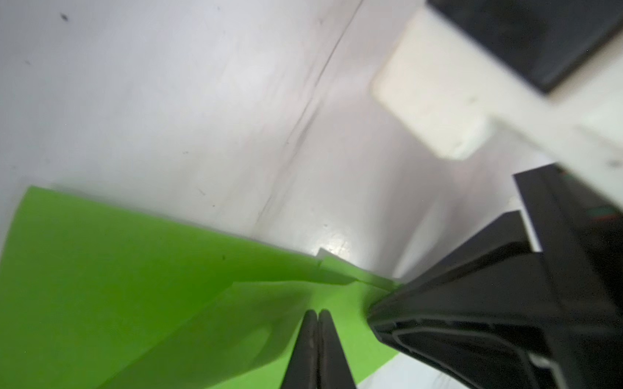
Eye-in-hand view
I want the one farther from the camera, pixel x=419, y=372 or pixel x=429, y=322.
Pixel x=419, y=372.
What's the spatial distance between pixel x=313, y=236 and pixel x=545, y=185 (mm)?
About 95mm.
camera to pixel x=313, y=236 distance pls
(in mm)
About 116mm.
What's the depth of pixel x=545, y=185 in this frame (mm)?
About 93mm.
